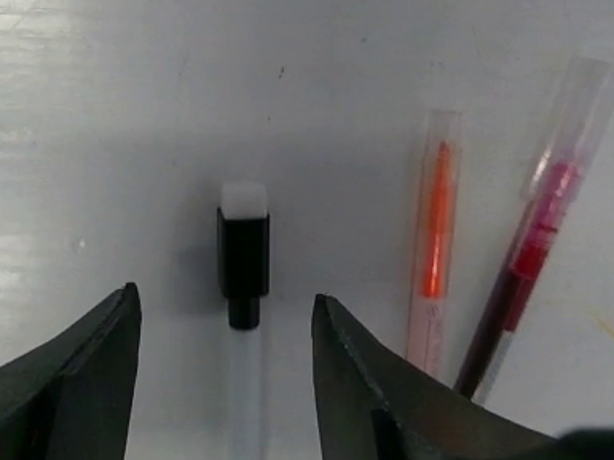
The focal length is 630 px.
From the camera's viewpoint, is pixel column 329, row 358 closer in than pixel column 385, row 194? Yes
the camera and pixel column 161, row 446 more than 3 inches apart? Yes
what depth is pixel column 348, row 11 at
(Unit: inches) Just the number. 6.3
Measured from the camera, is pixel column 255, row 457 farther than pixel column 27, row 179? Yes
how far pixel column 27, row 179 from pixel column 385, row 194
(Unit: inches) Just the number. 3.7
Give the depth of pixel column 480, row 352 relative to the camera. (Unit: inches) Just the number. 7.8
